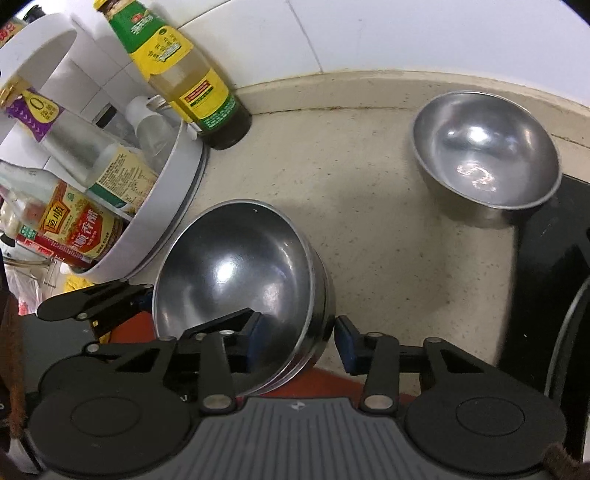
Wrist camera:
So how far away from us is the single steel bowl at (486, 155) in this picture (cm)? 15.3 cm.
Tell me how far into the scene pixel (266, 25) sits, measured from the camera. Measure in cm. 20.7 cm.
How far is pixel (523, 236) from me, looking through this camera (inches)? 5.9 in.
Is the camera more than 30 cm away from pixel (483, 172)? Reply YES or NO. NO.
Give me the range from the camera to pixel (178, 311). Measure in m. 0.155 m.
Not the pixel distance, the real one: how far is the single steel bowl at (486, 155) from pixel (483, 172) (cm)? 1.3 cm.
